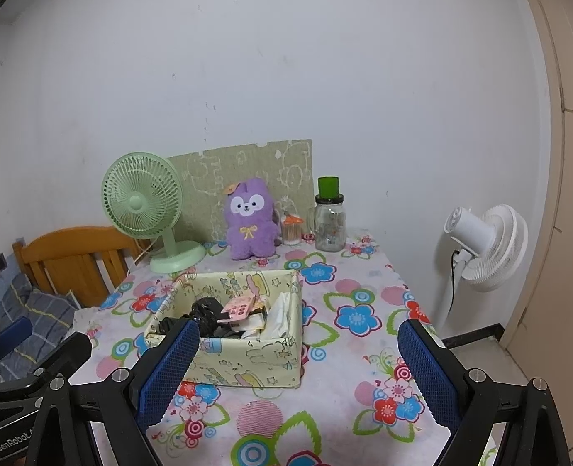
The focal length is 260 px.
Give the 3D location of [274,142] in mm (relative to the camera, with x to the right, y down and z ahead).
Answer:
(-35, -259, 699)

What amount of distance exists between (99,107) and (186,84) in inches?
13.21

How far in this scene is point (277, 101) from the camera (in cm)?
65.3

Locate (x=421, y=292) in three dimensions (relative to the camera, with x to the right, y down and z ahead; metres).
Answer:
(0.528, 0.227, 0.884)

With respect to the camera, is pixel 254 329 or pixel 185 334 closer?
pixel 185 334

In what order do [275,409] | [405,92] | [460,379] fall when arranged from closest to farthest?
[460,379]
[275,409]
[405,92]

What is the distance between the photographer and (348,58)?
23.59 inches

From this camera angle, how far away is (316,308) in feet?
1.491

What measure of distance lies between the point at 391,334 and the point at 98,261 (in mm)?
1031

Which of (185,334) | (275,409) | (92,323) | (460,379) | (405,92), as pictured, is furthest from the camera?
(405,92)

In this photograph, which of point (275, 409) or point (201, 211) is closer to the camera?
point (275, 409)

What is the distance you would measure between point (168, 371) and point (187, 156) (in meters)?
0.735

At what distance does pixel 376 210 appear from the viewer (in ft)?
2.527

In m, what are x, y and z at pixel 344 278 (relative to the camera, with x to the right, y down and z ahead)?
(0.125, 0.097, 0.538)

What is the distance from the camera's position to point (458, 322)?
3.276 ft

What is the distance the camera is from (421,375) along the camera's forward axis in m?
0.078

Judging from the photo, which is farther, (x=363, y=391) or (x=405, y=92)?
(x=405, y=92)

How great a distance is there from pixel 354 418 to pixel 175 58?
926 mm

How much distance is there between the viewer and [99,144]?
0.665 meters

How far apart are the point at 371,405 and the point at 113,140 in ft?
3.133

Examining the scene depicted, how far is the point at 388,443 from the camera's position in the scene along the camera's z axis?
19.8 centimetres

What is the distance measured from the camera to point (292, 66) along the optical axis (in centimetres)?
61.3

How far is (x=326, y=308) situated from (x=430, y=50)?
0.832 meters
